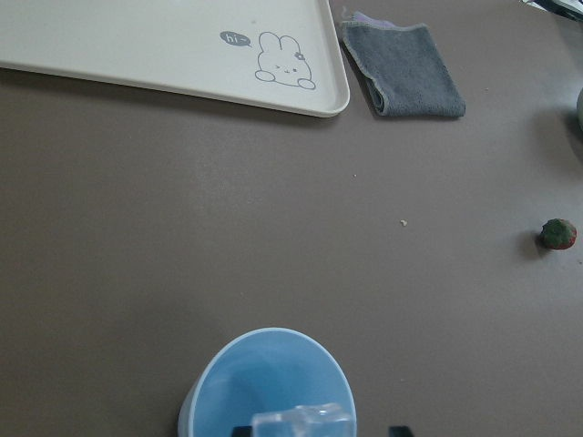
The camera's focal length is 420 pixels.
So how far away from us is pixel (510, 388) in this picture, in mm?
341 mm
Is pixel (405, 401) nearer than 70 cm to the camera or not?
Yes
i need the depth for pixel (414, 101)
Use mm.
429 mm
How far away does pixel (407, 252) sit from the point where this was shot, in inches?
14.1 in
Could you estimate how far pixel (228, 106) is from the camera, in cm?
34.7 cm
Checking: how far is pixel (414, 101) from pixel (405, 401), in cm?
28.4 cm
